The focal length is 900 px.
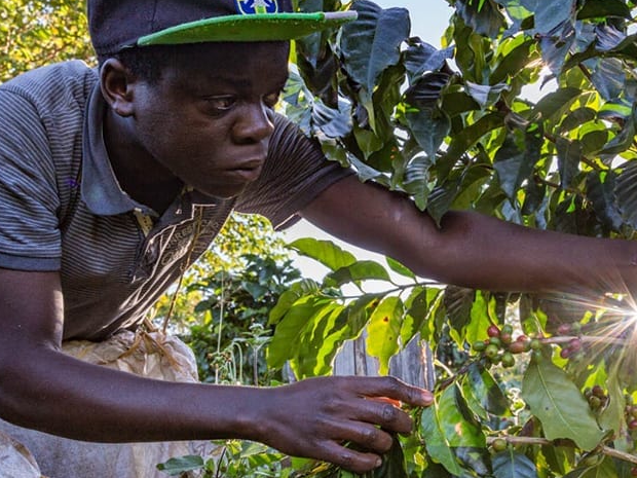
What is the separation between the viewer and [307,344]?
5.47ft

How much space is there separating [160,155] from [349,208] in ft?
1.28

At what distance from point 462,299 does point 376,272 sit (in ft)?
0.54

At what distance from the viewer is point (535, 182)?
1.47m

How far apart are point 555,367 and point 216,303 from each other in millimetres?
4719

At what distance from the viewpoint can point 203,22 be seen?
1233mm

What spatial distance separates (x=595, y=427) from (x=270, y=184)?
2.66 feet

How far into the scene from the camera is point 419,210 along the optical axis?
1.53 metres

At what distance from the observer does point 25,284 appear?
1.42 m

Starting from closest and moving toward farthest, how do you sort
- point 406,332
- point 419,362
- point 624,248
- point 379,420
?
1. point 379,420
2. point 624,248
3. point 406,332
4. point 419,362

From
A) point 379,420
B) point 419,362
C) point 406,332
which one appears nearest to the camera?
point 379,420

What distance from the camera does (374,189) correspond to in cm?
161

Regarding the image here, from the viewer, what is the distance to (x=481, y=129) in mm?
1342

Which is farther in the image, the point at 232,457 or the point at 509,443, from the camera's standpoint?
the point at 232,457

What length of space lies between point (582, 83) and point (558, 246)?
0.29 meters

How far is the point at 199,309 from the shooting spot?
5999 millimetres

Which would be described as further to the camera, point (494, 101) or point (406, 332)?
point (406, 332)

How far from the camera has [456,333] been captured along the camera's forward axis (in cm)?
170

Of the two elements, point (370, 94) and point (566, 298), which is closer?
point (370, 94)

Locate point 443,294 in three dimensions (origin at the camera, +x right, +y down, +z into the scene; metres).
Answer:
(0.23, 0.10, 1.65)

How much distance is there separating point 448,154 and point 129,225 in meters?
0.64

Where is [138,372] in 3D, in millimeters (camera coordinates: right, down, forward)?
(-392, 291, 1990)

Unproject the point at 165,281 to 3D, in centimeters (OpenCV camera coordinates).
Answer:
(-33, 9, 196)
